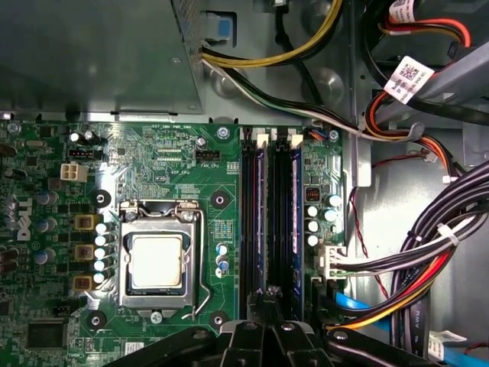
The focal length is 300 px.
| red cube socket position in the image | Not found |
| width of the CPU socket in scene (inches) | 1.8 |
